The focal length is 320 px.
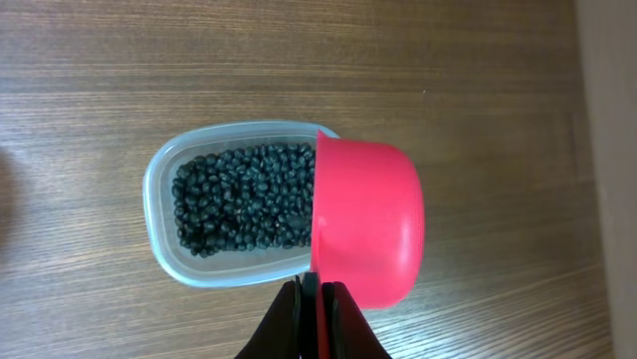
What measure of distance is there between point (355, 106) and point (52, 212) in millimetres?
300

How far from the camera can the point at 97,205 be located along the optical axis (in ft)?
0.92

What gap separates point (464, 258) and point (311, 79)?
277 millimetres

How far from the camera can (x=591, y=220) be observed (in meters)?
0.45

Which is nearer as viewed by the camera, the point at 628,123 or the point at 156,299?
the point at 156,299

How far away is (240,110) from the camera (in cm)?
31.8

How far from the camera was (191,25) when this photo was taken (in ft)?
1.01

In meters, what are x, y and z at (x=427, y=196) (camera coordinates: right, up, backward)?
(0.131, -0.021, -0.375)

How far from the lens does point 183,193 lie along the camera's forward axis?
10.30 inches

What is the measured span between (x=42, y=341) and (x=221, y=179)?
7.87 inches

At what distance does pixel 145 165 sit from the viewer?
0.959 ft

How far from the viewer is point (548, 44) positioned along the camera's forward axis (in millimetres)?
436

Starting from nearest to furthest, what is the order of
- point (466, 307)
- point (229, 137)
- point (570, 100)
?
point (229, 137) → point (466, 307) → point (570, 100)

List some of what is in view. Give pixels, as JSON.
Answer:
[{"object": "clear tub", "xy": [158, 189]}]

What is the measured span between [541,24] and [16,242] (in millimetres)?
636

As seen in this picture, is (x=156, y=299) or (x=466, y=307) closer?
(x=156, y=299)

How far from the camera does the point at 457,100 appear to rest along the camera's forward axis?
15.38 inches

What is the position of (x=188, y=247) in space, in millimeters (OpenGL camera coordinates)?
(-100, -54, -255)
